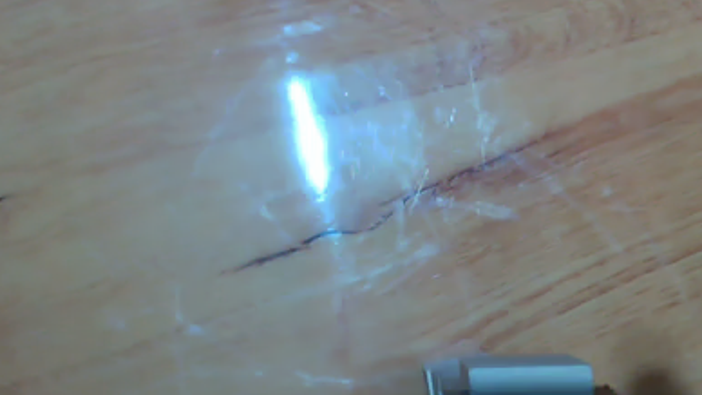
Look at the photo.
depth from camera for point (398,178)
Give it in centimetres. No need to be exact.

38 cm

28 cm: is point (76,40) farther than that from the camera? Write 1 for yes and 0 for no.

1

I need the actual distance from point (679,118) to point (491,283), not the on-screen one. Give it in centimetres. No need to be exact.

12 cm

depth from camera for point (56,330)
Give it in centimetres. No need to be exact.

37 cm

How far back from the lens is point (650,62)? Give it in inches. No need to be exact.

15 in

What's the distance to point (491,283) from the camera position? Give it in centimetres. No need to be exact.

38 cm

